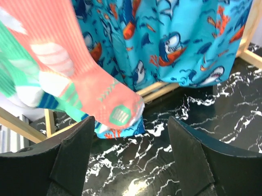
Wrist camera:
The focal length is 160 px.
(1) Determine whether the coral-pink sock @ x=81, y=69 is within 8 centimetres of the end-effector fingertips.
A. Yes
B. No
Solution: B. No
